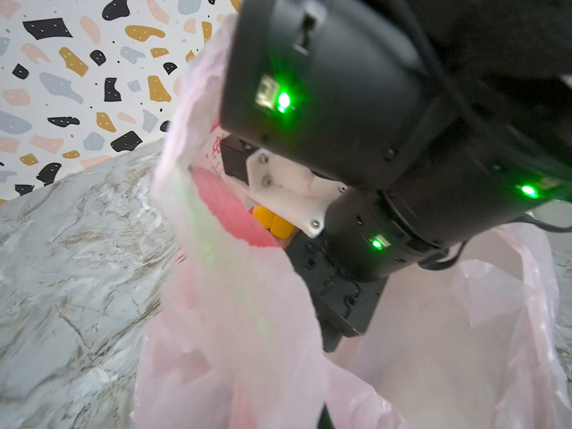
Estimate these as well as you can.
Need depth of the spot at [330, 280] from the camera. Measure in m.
Somewhere near 0.144 m.
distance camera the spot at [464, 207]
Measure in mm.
Close to 87 mm.
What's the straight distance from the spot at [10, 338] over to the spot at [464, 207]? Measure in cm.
I get 46.7 cm.
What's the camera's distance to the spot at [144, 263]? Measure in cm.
I'd say 34.4 cm.
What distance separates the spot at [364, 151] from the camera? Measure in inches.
2.7 in from the camera.
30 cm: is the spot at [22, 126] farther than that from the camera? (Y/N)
Y
